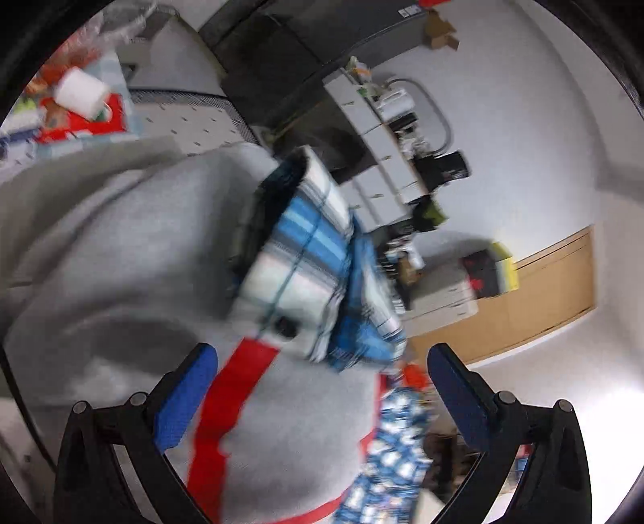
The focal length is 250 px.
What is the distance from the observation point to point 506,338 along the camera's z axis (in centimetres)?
177.2

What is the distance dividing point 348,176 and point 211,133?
0.821 m

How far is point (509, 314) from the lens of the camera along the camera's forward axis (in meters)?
1.684

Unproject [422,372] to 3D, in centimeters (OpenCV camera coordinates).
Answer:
(83.8, 79.9, 183.9)

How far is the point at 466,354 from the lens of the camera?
198.8cm

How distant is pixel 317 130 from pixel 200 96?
2.746 ft

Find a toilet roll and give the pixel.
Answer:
(82, 93)

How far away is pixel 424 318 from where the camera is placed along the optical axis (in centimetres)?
152.0

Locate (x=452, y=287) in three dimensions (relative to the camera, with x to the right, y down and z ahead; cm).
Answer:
(80.1, 6.8, 136.7)

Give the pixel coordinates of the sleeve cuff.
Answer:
[310,258]

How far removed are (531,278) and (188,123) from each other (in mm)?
2593

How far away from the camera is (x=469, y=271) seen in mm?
1452

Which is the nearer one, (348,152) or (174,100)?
(174,100)

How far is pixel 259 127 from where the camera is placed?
139.3 centimetres

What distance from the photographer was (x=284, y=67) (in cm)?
106.0

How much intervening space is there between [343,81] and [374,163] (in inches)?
19.91

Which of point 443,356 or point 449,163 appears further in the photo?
point 449,163

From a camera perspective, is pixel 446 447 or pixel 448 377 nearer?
pixel 448 377

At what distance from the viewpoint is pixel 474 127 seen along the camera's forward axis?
125.0cm
